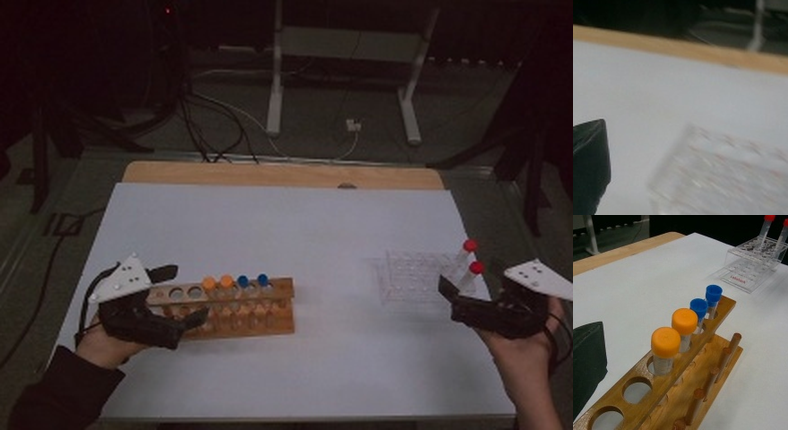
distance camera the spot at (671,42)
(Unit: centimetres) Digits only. 60.9
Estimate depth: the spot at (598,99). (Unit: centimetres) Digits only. 43.5
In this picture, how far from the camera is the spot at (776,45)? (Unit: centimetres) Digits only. 177.7
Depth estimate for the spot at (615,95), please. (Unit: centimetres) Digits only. 43.7
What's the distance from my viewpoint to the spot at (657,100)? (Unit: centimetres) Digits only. 41.8
